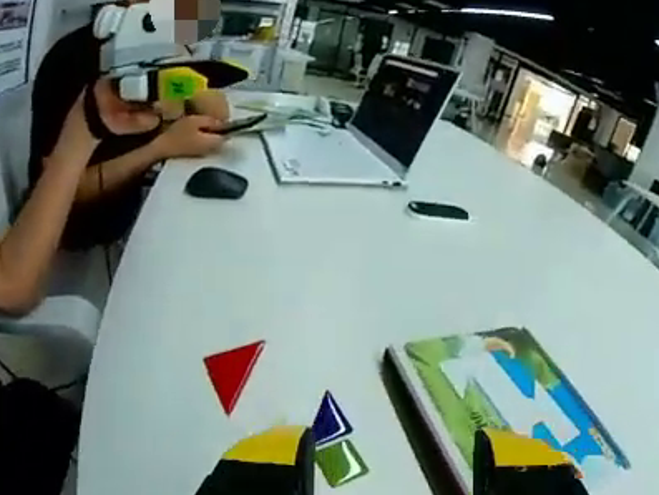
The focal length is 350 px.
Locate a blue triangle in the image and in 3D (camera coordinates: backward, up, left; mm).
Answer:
(331, 416), at (-254, -132, 3)

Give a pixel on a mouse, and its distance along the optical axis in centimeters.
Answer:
(216, 183), 52.2 centimeters

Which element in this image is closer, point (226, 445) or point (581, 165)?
point (226, 445)

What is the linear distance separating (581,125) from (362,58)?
12.207 feet

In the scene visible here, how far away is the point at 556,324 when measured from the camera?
39.3 centimetres

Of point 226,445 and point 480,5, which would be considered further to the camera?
point 480,5

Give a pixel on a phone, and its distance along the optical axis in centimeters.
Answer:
[439, 211], 59.7 centimeters

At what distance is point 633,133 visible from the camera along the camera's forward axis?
138.39 inches

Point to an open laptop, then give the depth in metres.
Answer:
[385,117], 0.768 metres

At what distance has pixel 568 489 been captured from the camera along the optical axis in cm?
5.8

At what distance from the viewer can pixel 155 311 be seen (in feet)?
1.032

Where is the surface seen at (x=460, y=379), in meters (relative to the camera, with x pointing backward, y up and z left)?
(-0.274, -0.115, -0.111)

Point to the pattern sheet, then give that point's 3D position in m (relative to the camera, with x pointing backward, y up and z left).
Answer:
(512, 396), at (-0.259, -0.132, -0.158)

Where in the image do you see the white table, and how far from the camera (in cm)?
(356, 283), 40.4 cm

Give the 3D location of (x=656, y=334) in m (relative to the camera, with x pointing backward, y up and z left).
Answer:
(-0.401, -0.149, -0.566)

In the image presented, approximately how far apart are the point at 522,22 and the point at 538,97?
1.241 meters

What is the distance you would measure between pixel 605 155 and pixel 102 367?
5.802m

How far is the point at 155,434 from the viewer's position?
0.696 ft

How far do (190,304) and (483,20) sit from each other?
19.206 ft

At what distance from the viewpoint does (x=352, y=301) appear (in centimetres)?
37.6

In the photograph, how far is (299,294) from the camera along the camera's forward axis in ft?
1.221

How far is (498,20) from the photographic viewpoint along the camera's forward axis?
4.092 m

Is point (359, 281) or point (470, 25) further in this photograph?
point (470, 25)
